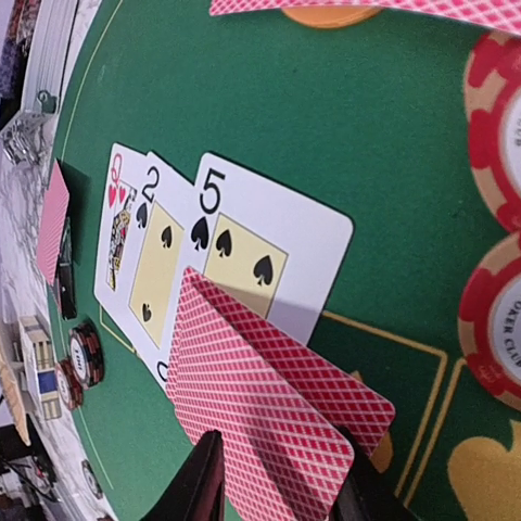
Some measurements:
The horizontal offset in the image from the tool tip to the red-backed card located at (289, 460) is 0.3cm to the right.
